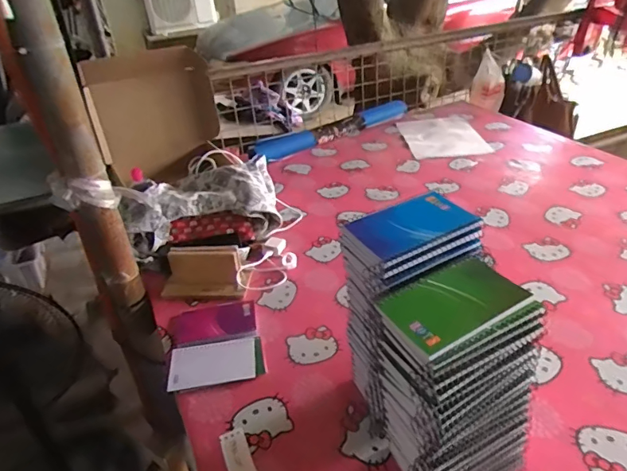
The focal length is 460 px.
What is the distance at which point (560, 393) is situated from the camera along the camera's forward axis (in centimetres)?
63.3

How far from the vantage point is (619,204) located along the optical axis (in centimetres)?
102.1

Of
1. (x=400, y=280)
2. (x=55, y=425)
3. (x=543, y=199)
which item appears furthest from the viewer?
(x=55, y=425)

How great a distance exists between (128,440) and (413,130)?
1.268m

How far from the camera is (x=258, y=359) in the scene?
2.358 feet

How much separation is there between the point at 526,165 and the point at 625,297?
49.5 cm

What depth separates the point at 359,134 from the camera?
146.3 centimetres

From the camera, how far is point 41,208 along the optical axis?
4.618 feet

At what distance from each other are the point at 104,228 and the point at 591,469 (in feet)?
2.485

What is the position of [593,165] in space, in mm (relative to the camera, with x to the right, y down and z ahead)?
(722, -181, 1185)

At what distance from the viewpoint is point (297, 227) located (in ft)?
3.390

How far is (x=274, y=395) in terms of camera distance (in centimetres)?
66.9

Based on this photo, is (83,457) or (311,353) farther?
(83,457)

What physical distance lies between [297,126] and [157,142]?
688 mm

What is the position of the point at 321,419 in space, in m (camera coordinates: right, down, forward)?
(0.010, 0.250, 0.626)

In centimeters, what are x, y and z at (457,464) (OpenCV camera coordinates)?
(15.0, 23.7, 47.7)

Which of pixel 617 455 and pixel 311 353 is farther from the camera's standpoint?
pixel 311 353

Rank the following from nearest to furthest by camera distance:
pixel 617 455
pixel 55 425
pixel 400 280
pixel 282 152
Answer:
pixel 400 280 → pixel 617 455 → pixel 282 152 → pixel 55 425

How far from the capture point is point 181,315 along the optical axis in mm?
814

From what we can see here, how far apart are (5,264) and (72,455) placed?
0.938m

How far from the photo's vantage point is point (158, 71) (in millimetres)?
1049

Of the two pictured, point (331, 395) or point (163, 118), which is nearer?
point (331, 395)

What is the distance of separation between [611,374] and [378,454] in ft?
1.170
